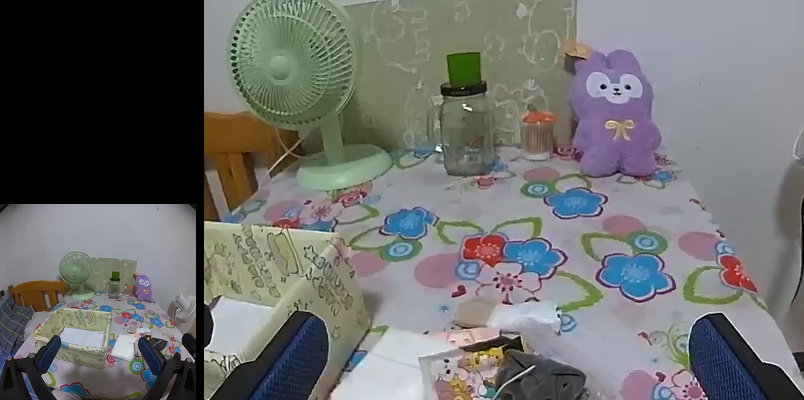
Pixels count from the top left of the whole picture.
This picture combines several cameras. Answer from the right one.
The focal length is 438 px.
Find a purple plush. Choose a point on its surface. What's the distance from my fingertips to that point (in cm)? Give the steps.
Where the fingertips would meet: pixel (510, 311), depth: about 12.9 cm
Purple plush: pixel (614, 114), depth: about 64.5 cm
Ahead = object depth - fingertip depth = 64.5 - 12.9 = 51.6 cm
Right of the fingertips: about 16.1 cm
Down from the fingertips: about -15.3 cm
Straight-line distance = sqrt(ahead^2 + right^2 + down^2) = sqrt(51.6^2 + 16.1^2 + (-15.3)^2) = 56.2 cm
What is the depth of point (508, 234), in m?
0.513
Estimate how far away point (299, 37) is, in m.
0.526
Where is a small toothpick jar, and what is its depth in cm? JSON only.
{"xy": [537, 135], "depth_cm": 71.1}
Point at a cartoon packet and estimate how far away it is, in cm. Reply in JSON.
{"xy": [458, 390], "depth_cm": 25.6}
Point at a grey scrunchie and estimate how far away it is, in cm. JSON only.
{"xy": [543, 384], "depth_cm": 23.2}
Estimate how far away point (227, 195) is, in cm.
87.2
